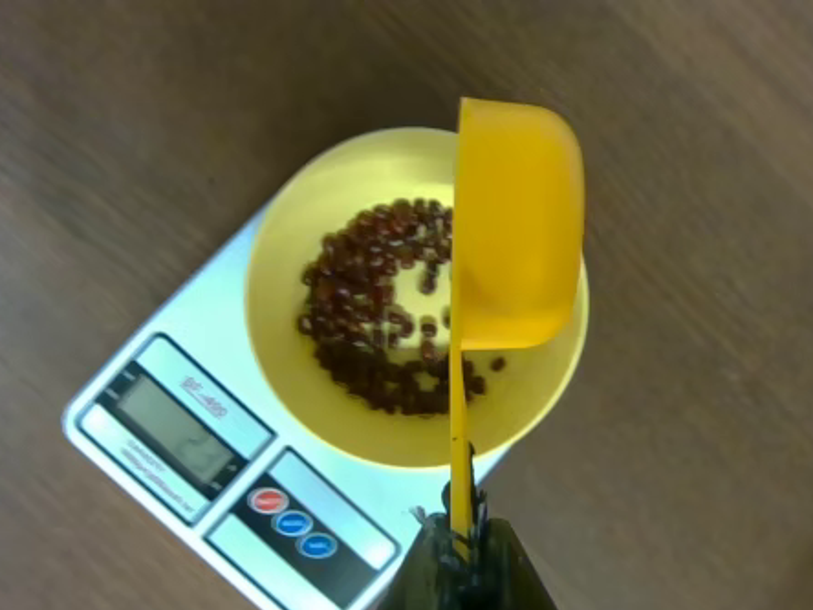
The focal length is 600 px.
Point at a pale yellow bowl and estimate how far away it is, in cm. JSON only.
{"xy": [390, 165], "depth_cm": 22.6}
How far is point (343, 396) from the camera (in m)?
0.237
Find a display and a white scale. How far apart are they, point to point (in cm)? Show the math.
Display: at (145, 403), depth ≈ 25.3 cm
White scale: at (292, 515), depth ≈ 25.8 cm
Offset across the image ≈ 7.9 cm
Depth offset = 25.8 − 25.3 = 0.5 cm
Straight-line distance = √(offset across the image² + depth offset²) = √(7.9² + 0.5²) = 7.9 cm
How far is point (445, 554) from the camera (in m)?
0.079
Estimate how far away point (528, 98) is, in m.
0.306
